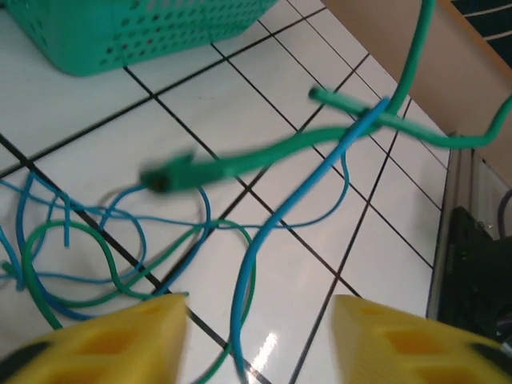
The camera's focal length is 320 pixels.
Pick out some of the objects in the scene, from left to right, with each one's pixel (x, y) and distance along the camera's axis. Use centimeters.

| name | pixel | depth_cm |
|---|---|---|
| blue cable | [18, 270] | 14.8 |
| green cable | [27, 258] | 15.1 |
| green plastic basket | [81, 38] | 17.5 |
| blue cable | [126, 215] | 18.6 |
| blue cable | [130, 190] | 19.3 |
| blue cable | [185, 262] | 18.8 |
| blue cable | [346, 186] | 31.2 |

